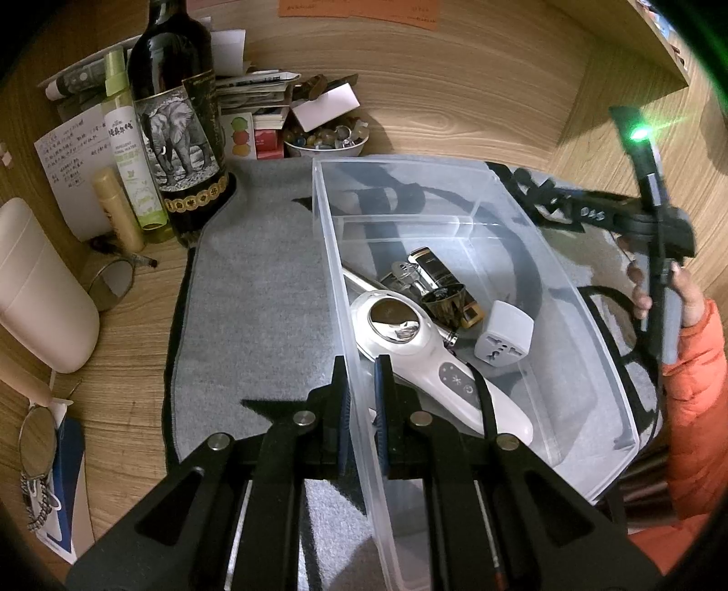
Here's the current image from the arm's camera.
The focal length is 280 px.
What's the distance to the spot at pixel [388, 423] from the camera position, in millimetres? 78 millimetres or so.
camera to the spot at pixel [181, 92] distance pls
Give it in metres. Depth: 0.123 metres.
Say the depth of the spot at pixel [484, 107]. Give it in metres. The camera is 0.354 metres from the spot at pixel [484, 107].
